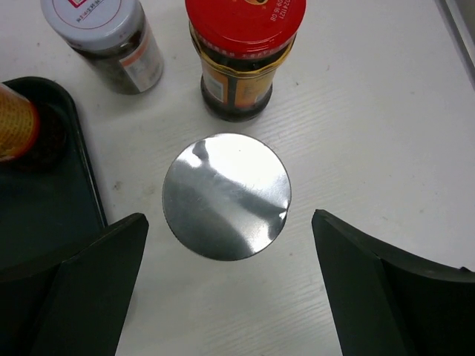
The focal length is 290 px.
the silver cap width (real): 5.7cm
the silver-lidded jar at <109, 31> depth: 19.0cm
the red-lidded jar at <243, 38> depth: 15.2cm
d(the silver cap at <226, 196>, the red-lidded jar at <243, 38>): 8.4cm
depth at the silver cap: 13.1cm
